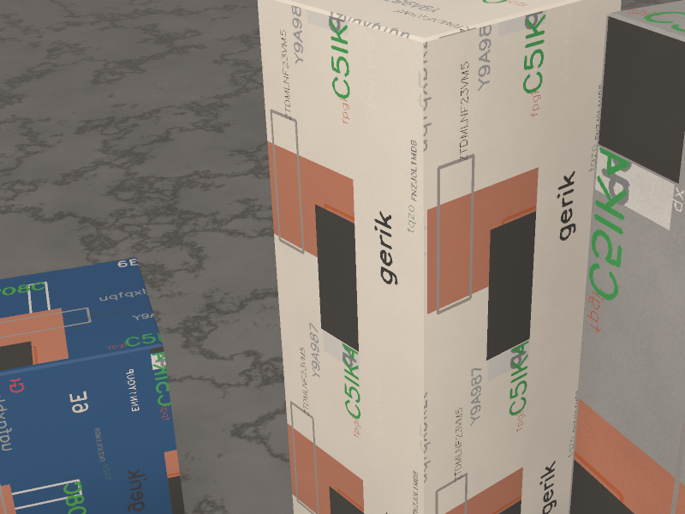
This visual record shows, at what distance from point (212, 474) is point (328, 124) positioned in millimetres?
196

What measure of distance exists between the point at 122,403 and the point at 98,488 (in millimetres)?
37

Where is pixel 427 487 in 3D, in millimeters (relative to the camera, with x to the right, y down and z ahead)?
(25, 67, 314)

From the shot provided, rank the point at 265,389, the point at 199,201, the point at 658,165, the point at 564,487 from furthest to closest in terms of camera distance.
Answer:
1. the point at 199,201
2. the point at 265,389
3. the point at 564,487
4. the point at 658,165

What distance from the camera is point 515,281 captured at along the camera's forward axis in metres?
0.307

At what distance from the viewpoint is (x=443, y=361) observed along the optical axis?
29.9cm

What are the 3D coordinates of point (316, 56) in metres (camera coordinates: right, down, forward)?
(-0.007, -0.054, 0.289)

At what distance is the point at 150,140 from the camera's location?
78.7 cm

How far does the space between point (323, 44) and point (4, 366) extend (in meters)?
0.170

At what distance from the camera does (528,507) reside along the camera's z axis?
1.159 feet

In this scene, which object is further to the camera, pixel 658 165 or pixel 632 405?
pixel 632 405

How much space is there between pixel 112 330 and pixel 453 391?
143mm

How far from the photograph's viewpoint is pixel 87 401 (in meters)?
0.381

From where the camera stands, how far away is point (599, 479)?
30.1 centimetres

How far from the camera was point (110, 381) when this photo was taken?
14.99 inches

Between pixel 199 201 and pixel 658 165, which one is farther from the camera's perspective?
pixel 199 201

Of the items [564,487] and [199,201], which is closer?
[564,487]

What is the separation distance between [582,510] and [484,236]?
88mm

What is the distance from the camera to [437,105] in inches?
10.37

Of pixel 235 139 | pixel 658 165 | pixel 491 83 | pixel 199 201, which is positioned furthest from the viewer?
pixel 235 139

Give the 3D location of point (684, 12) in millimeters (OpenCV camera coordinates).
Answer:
(80, -57, 250)

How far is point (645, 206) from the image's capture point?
0.841ft

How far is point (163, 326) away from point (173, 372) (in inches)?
1.73
